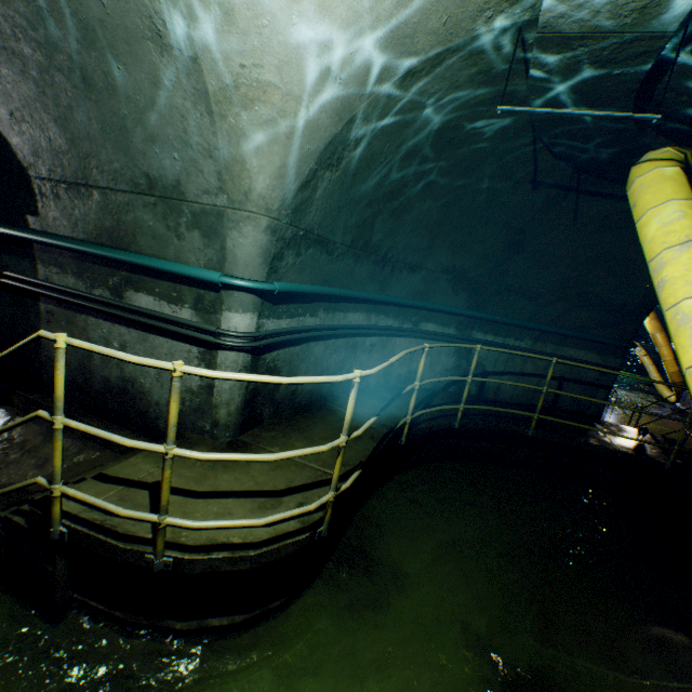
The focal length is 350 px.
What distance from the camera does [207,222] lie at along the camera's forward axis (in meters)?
3.10

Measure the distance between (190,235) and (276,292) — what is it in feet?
3.03

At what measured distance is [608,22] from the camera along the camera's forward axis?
7.22ft

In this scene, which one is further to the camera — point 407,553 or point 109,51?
point 407,553

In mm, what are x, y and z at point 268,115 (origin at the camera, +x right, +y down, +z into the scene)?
(-570, -1703, 2553)

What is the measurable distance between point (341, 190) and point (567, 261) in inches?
184

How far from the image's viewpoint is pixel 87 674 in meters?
2.29

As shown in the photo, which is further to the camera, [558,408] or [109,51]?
[558,408]

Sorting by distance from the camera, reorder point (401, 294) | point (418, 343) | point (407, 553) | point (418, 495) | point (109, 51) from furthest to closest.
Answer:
point (418, 343) > point (401, 294) > point (418, 495) > point (407, 553) > point (109, 51)

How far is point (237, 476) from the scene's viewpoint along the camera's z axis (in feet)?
9.98

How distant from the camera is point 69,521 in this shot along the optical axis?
2.25 m

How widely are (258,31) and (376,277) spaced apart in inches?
140

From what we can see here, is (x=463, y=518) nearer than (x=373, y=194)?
No

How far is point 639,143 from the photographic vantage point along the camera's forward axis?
11.6 ft

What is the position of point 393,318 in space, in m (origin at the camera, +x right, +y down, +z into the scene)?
(0.83, -0.49, 6.09)

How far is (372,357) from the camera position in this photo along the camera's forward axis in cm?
605

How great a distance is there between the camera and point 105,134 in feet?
10.1

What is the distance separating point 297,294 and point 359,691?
3.40 m

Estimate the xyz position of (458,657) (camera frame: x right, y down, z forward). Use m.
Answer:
(0.94, 2.59, 2.87)

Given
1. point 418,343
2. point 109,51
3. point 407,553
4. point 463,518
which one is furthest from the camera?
point 418,343

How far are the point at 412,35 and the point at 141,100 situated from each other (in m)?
2.13

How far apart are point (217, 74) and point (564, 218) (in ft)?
17.8

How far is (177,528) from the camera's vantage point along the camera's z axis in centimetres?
237
